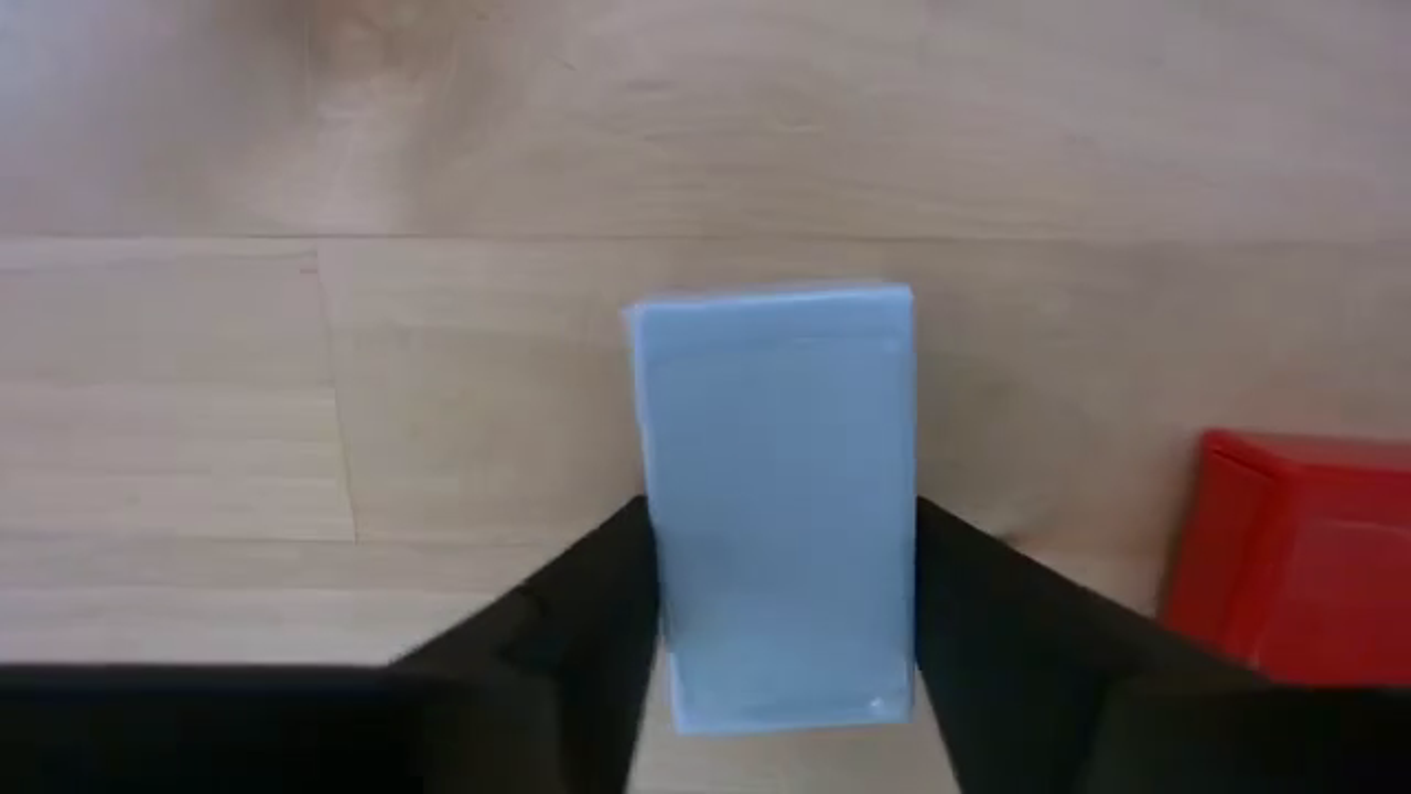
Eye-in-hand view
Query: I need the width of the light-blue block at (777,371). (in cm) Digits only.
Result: 3.3
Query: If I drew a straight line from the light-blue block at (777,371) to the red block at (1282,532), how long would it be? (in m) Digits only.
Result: 0.066
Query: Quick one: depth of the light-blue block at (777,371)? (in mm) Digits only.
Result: 86
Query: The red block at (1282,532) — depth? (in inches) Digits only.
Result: 3.5
